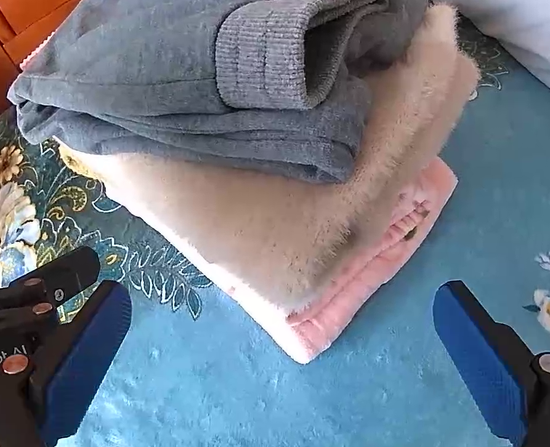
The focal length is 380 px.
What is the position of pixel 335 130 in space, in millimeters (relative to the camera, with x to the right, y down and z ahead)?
(22, -33, 132)

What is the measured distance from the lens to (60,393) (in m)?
0.068

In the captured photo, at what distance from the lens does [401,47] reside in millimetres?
174

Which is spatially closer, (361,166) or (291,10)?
(291,10)

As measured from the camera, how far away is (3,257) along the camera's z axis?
0.391 metres

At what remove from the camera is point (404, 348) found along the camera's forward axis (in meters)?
0.274

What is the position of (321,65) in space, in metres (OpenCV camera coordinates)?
(0.018, -0.059, 0.134)

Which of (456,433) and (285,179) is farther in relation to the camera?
(456,433)

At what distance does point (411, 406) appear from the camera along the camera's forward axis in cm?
25.0

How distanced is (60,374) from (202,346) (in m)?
0.246

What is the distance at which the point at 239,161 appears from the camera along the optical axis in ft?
0.529

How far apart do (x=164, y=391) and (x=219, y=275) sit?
0.117 meters

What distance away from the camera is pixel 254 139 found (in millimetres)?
146

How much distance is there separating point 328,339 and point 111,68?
22.5 centimetres

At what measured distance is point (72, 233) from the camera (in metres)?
0.394

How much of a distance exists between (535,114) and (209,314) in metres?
0.419

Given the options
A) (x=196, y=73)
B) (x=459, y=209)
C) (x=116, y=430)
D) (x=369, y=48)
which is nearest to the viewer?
(x=196, y=73)

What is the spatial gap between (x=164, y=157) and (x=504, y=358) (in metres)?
0.173

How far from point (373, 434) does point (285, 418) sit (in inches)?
2.65

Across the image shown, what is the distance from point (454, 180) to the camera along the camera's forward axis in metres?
0.315

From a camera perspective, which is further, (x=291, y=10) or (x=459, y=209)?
(x=459, y=209)

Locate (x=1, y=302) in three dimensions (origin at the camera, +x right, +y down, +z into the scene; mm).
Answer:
(-94, 30, 104)

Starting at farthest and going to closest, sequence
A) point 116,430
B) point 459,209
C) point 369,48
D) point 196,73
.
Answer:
point 459,209 → point 116,430 → point 369,48 → point 196,73
